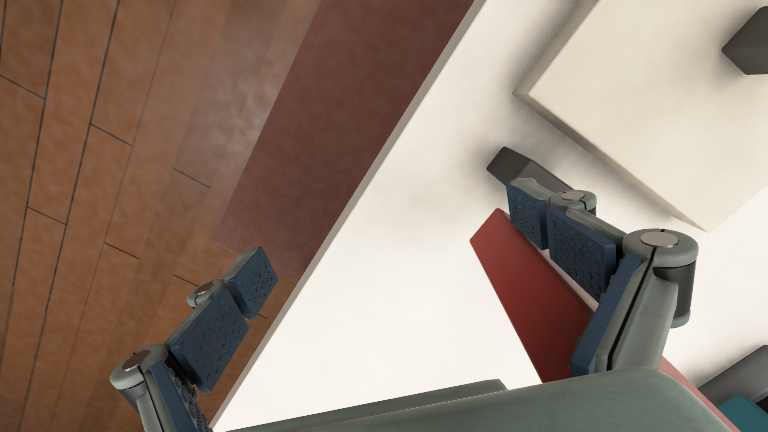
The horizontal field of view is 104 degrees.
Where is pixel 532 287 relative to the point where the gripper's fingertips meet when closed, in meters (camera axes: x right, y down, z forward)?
(0.064, 0.021, -0.039)

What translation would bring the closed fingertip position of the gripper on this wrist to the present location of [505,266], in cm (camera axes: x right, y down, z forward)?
(6.2, 1.6, -1.5)

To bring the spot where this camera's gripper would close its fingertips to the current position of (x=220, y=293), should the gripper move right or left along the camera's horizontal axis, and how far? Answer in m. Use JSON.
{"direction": "left", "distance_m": 0.072}

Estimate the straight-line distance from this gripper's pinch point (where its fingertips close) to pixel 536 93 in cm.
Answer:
12.9

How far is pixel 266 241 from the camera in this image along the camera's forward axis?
1153mm

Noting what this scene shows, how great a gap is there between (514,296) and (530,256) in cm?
2.1

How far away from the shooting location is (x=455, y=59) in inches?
8.13

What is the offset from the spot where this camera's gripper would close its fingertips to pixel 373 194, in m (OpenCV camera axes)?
(-0.009, -0.028, 0.075)

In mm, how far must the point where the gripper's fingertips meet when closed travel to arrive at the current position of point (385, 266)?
108

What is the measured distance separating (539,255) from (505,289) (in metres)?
0.023

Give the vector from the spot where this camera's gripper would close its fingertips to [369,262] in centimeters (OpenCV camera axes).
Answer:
(-1.3, 3.2, 10.1)

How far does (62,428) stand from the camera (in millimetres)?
1637

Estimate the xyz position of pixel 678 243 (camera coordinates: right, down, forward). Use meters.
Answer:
(0.080, 0.007, 0.082)

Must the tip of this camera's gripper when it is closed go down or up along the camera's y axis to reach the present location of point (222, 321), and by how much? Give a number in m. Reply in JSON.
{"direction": "down", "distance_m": 0.035}

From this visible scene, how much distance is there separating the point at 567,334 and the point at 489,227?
9.0 centimetres

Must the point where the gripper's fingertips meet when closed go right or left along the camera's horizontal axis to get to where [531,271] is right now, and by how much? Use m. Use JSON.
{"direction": "right", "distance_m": 0.067}

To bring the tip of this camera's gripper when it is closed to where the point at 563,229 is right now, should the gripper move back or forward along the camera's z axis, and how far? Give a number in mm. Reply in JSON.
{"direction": "back", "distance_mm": 60}

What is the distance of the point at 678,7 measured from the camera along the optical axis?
6.63 inches

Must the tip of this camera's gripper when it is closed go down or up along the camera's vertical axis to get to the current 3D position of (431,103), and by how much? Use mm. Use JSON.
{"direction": "up", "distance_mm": 92}

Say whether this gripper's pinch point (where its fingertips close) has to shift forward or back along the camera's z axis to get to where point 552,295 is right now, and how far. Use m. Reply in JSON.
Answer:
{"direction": "back", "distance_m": 0.051}
